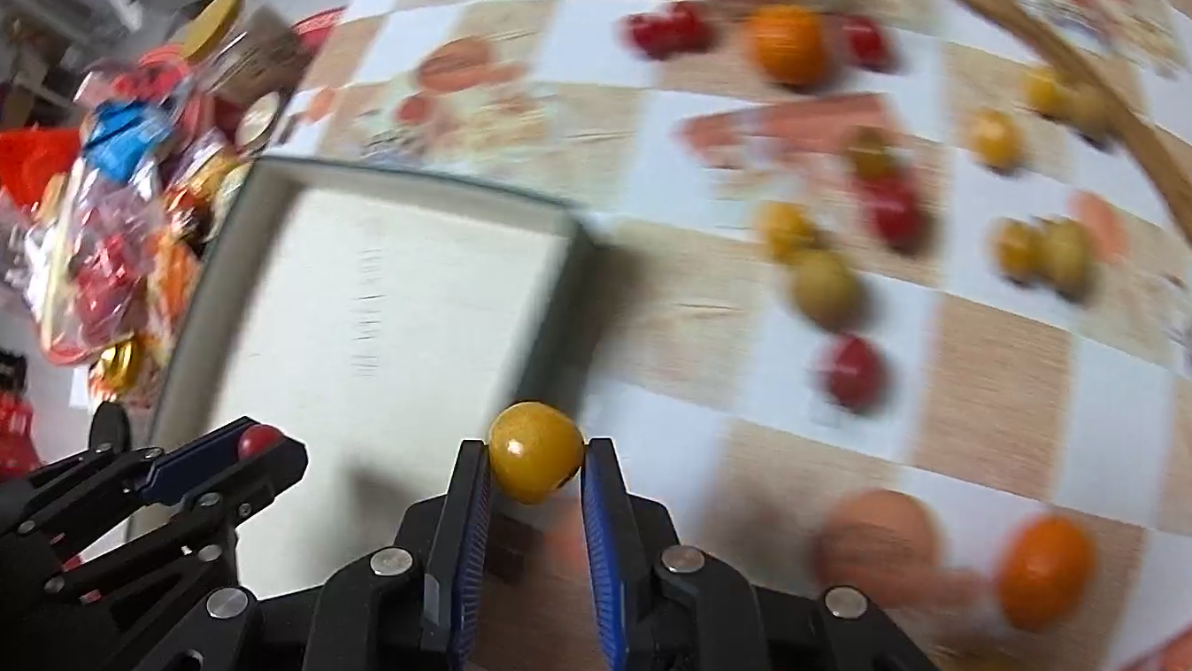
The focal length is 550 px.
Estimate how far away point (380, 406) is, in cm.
23.1
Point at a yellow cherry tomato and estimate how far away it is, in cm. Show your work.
Pixel: (534, 442)
Edges: (502, 412), (560, 485)
Apparent size = √((560 - 502)² + (485 - 412)²) = 93 px
Physical size ≈ 2.0 cm
Depth = focal length × physical size / apparent size = 550 × 2.0 / 93 = 11.8 cm
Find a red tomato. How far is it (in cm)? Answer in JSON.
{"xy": [853, 370], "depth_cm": 14.8}
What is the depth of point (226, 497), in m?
0.154
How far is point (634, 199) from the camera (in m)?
0.213
